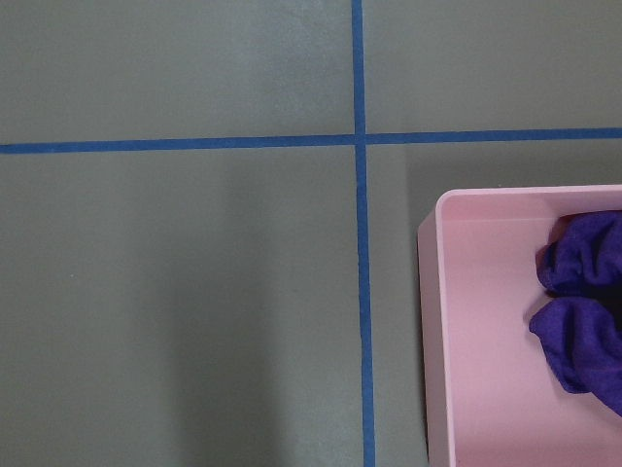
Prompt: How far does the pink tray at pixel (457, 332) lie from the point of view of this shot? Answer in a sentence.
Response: The camera sees the pink tray at pixel (457, 332) at a depth of 39.9 centimetres.

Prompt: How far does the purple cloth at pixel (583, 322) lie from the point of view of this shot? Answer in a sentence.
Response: The camera sees the purple cloth at pixel (583, 322) at a depth of 36.3 centimetres.

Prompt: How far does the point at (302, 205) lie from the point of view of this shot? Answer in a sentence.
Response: The camera sees the point at (302, 205) at a depth of 41.6 centimetres.

